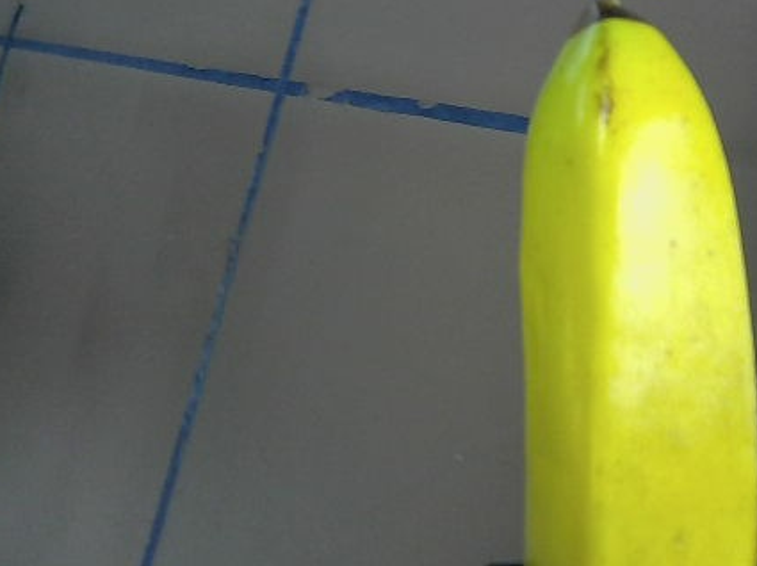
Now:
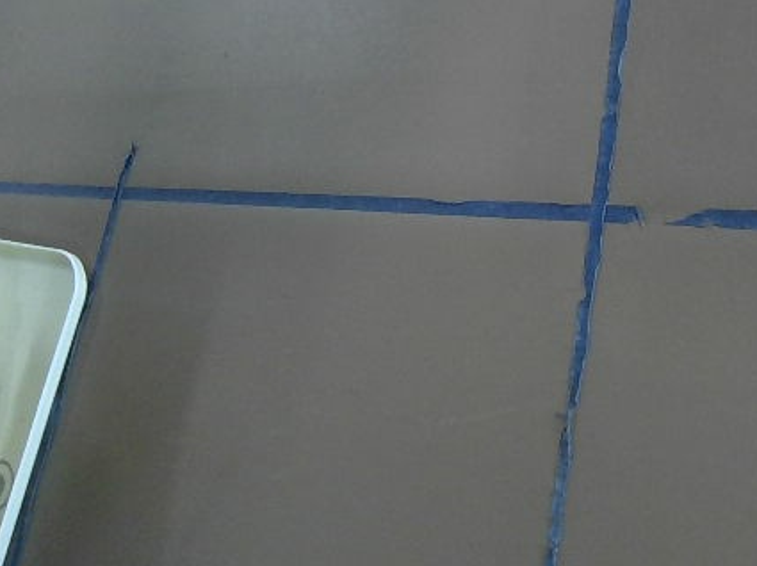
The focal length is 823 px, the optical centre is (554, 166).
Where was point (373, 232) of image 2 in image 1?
[150, 89]
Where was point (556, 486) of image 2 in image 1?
[221, 290]
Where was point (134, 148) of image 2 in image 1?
[22, 7]
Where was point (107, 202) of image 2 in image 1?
[2, 50]
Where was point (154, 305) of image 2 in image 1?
[19, 134]
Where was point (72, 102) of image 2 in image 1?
out of view
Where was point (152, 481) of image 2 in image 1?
[3, 265]
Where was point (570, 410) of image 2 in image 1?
[238, 235]
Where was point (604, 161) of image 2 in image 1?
[293, 45]
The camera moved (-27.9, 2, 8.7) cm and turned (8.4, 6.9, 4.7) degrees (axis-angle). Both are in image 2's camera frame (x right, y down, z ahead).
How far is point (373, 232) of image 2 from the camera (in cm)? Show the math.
Match in image 1: (150, 89)
Lens distortion: small
Corrected for the turn = (150, 89) rotated by (-8.4, -6.9, -4.7) degrees = (18, 249)
Shift in x = 18 - 373 = -355 px
Pixels from centre = 18 - 554 = -536 px
Depth = (focal length × move right - pixels from centre × move ahead) / shift = (823 × (-27.9) - (-536) × 8.7) / (-355) = (-22961.7 - (-4663.2)) / (-355) = -18298.5 / (-355) = 51.5 cm
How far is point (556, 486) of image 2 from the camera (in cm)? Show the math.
Match in image 1: (221, 290)
Lens distortion: small
Corrected for the turn = (221, 290) rotated by (-8.4, -6.9, -4.7) degrees = (102, 463)
Shift in x = 102 - 556 = -454 px
Pixels from centre = 102 - 554 = -452 px
Depth = (focal length × move right - pixels from centre × move ahead) / shift = (823 × (-27.9) - (-452) × 8.7) / (-454) = (-22961.7 - (-3932.4)) / (-454) = -19029.3 / (-454) = 41.9 cm
